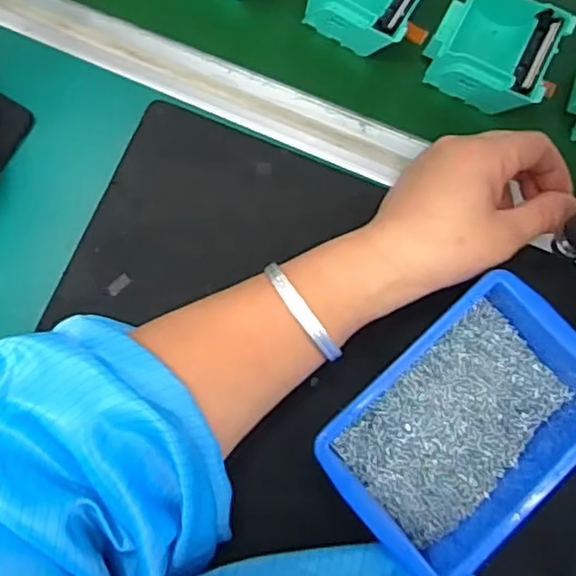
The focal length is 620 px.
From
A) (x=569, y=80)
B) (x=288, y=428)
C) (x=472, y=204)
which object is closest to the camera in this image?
(x=472, y=204)

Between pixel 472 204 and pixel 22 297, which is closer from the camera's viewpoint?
pixel 472 204

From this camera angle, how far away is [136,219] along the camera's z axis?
0.398 m

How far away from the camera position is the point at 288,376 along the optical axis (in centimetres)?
34.8

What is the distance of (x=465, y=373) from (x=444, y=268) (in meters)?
0.071

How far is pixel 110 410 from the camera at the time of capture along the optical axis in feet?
0.903

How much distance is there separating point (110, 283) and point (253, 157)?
0.402 ft

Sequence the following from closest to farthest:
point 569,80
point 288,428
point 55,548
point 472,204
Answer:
1. point 55,548
2. point 472,204
3. point 288,428
4. point 569,80

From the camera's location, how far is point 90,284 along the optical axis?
39.2cm

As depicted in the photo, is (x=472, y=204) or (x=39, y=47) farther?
(x=39, y=47)

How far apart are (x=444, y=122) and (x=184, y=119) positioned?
0.618ft

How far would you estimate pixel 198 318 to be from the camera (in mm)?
335

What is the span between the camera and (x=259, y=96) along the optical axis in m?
0.422

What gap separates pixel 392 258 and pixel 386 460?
11.7 centimetres

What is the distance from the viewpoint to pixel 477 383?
1.230 feet

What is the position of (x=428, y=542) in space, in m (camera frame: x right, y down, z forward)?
(0.077, 0.139, 0.368)

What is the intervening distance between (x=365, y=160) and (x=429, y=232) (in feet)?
0.297

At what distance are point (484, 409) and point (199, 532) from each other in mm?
175

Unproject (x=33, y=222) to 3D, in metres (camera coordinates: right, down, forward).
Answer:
(-0.168, -0.044, 0.400)

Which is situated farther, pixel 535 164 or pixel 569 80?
pixel 569 80

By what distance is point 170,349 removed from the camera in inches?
12.82

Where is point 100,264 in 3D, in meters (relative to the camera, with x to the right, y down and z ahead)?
(-0.119, -0.016, 0.392)

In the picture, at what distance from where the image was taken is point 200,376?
1.050 feet
